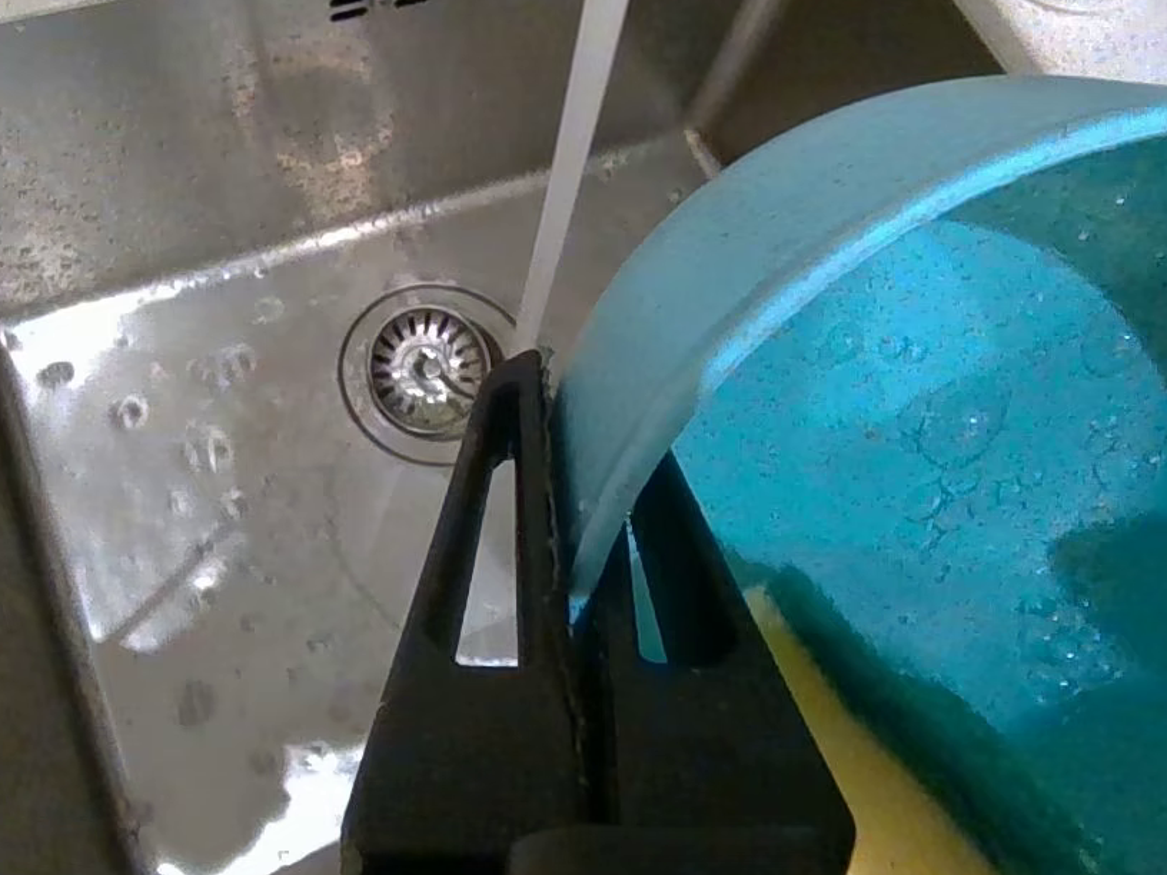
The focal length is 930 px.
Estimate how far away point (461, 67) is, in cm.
47.9
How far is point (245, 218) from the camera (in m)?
0.521
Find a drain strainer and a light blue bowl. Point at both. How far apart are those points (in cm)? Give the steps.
Drain strainer: pixel (419, 353), depth ≈ 56.1 cm
Light blue bowl: pixel (984, 339), depth ≈ 17.3 cm
Difference in the image plane ≈ 12.7 cm
Depth difference = 56.1 − 17.3 = 38.8 cm
Total distance = √(difference in the image plane² + depth difference²) = √(12.7² + 38.8²) = 40.8 cm
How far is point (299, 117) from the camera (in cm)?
46.5
